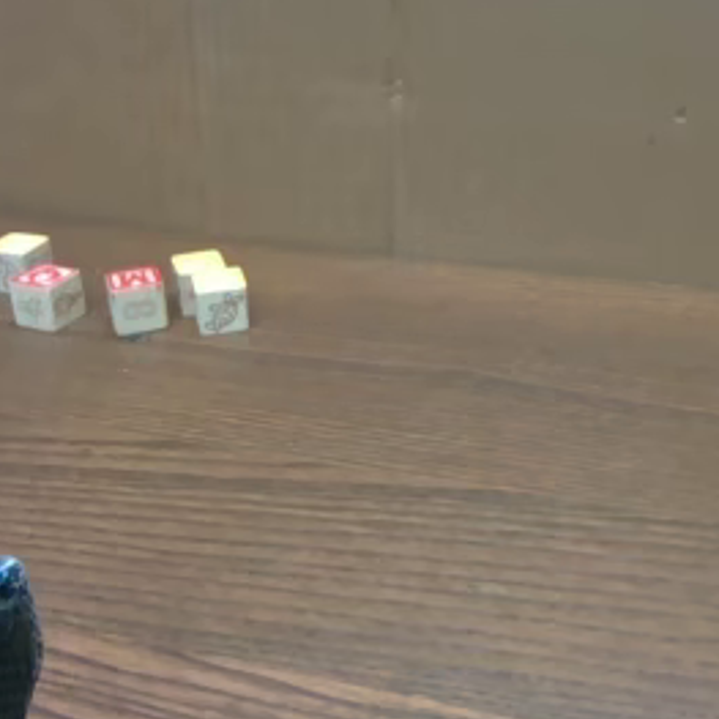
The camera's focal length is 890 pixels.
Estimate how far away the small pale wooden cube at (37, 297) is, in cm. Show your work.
Physical size: about 4.1 cm
Edges: (12, 297), (83, 297)
Size in the image = 83 - 12 = 71 px
Depth = focal length * physical size / size in the image = 890 * 4.1 / 71 = 51.4 cm
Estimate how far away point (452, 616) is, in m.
0.341
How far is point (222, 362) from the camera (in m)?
0.511
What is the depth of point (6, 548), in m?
0.367
